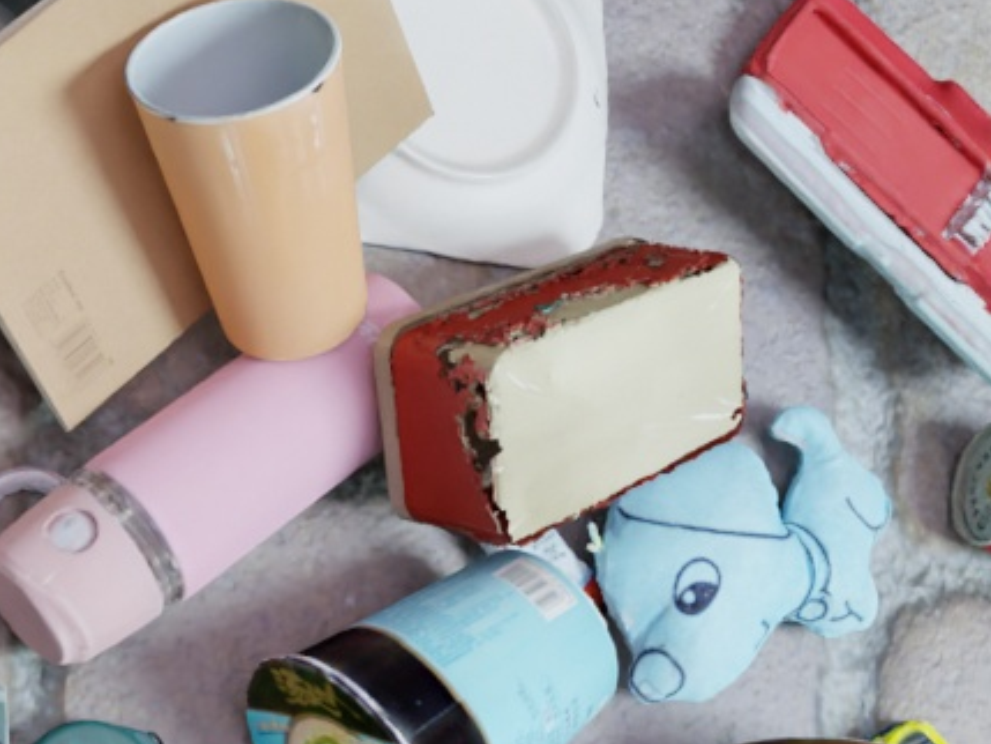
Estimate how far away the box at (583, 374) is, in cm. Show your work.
Edge pixels: (383, 463), (743, 331)
Physical span ≈ 15.6 cm
Apparent span = √((743 - 383)² + (463 - 331)²) = 383 px
Focal length ≈ 2120 px
Depth = focal length × physical span / apparent span = 2120 × 15.6 / 383 = 86.3 cm
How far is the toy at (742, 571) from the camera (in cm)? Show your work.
Edge pixels: (609, 617), (887, 489)
Physical span ≈ 13.4 cm
Apparent span = √((887 - 609)² + (617 - 489)²) = 306 px
Depth = focal length × physical span / apparent span = 2120 × 13.4 / 306 = 92.8 cm
